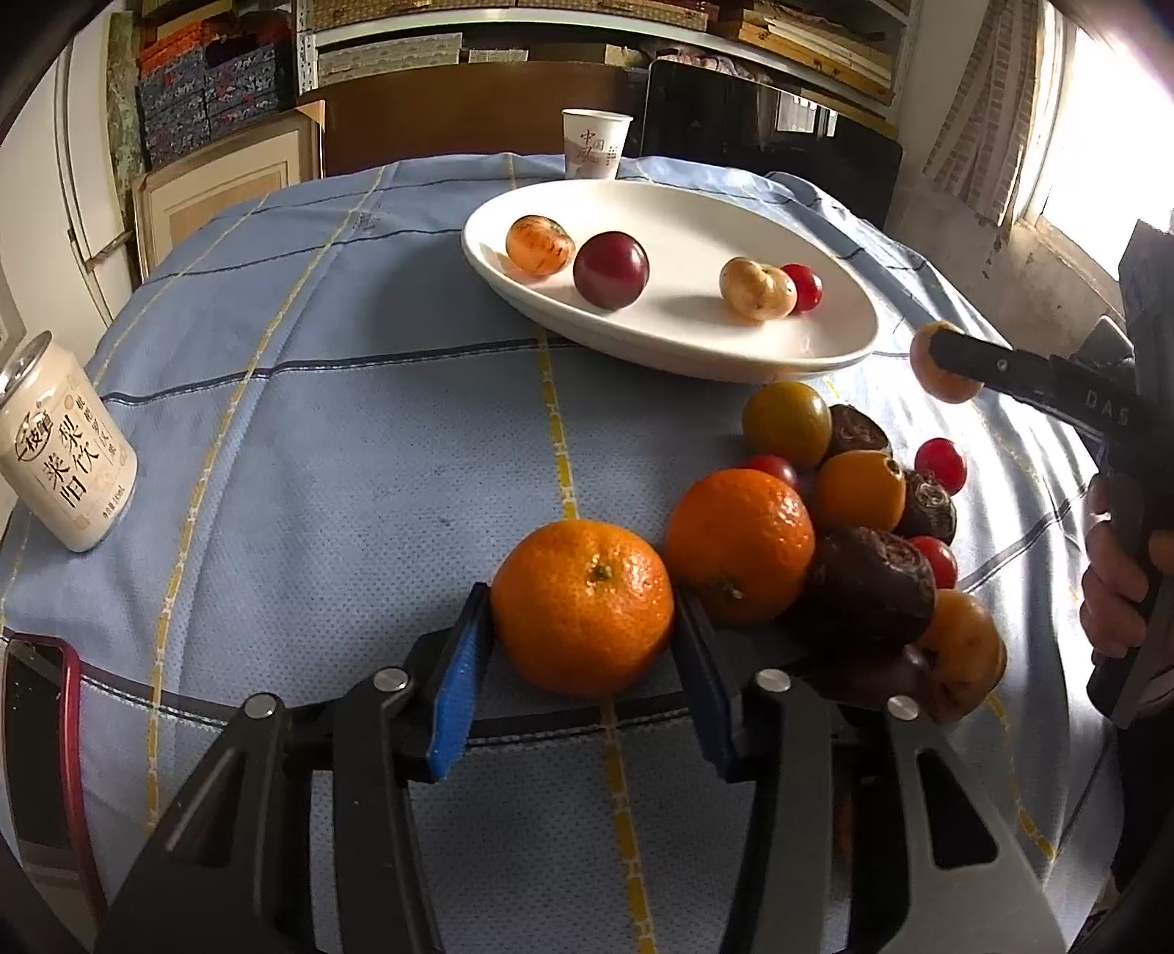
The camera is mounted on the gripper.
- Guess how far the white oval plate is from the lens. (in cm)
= 22.4
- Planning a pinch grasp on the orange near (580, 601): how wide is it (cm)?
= 4.5
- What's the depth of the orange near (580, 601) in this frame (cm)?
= 9.8
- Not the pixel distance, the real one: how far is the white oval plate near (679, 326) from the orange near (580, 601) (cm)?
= 17.4
